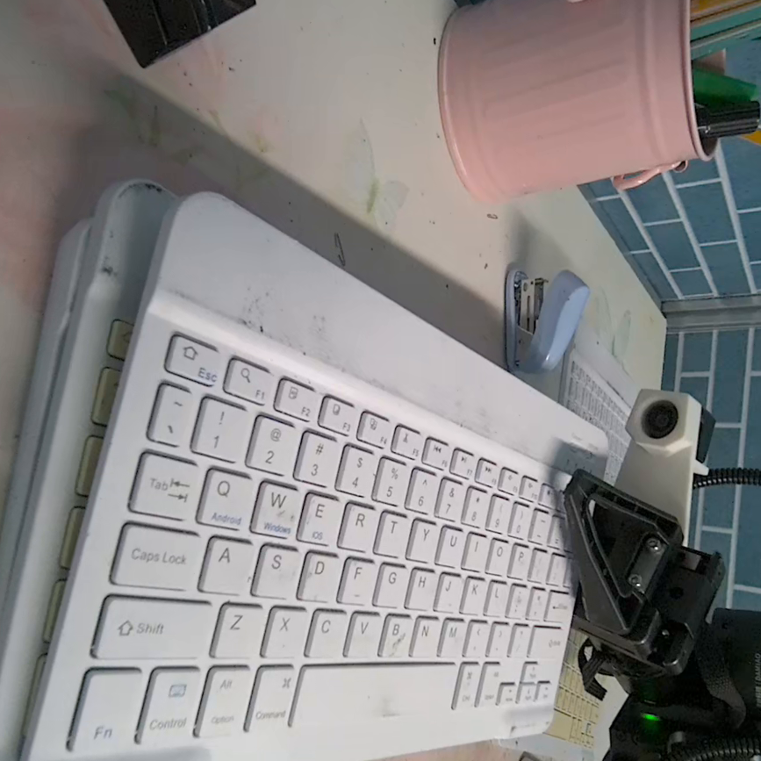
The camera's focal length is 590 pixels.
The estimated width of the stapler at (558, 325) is 5 centimeters.
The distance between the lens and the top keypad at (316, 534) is 18 centimeters.
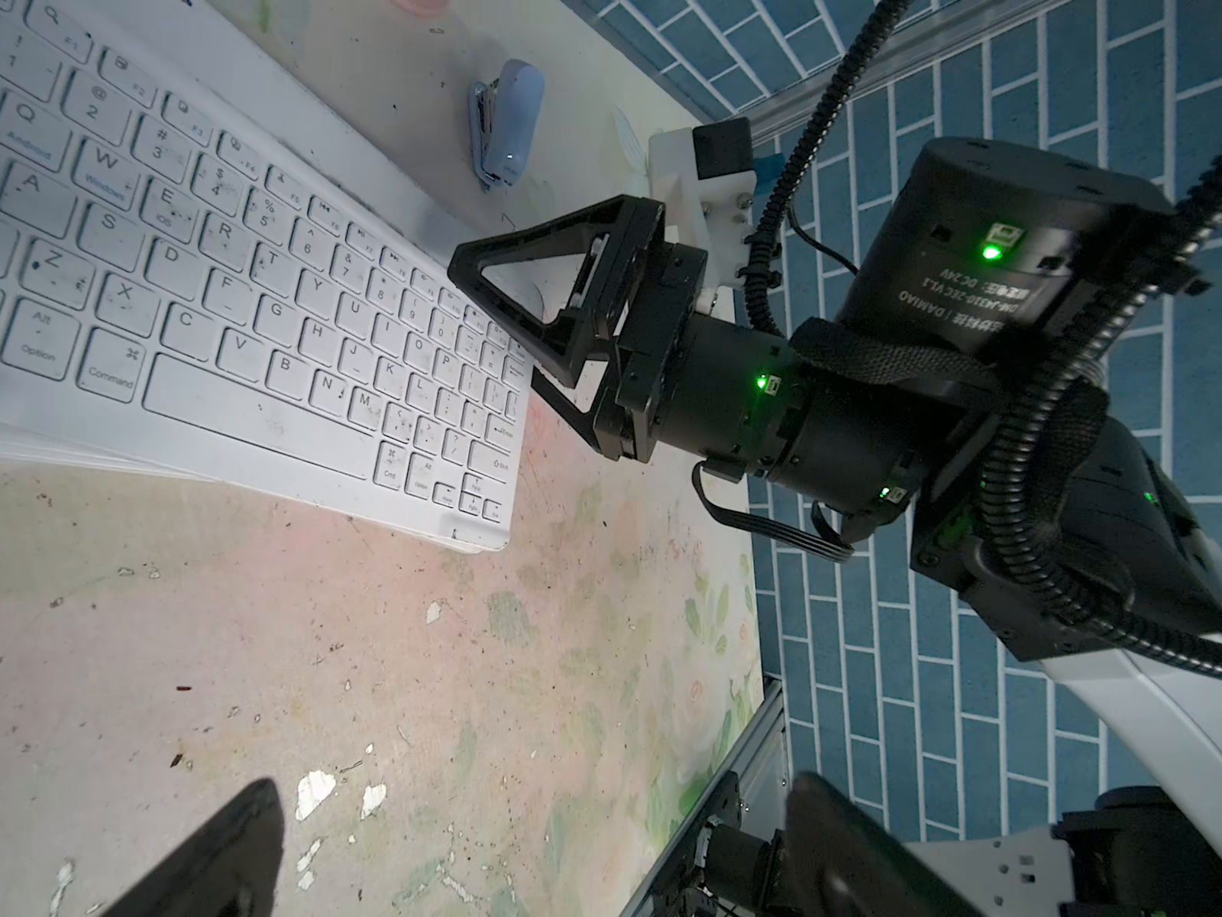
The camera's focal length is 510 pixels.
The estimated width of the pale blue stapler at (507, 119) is 4 centimeters.
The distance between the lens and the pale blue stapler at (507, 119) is 31 centimeters.
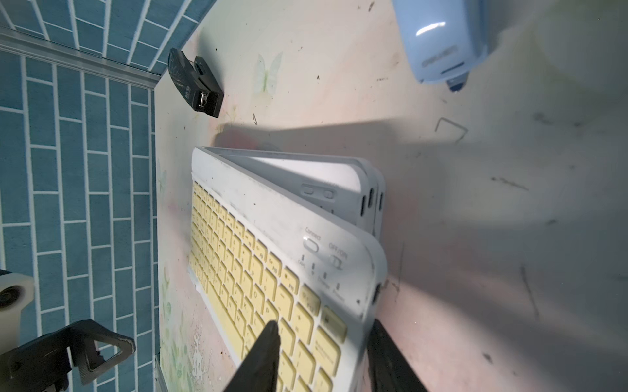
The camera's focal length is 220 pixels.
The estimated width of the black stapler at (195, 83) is 5 centimeters.
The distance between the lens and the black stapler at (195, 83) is 25 centimeters.
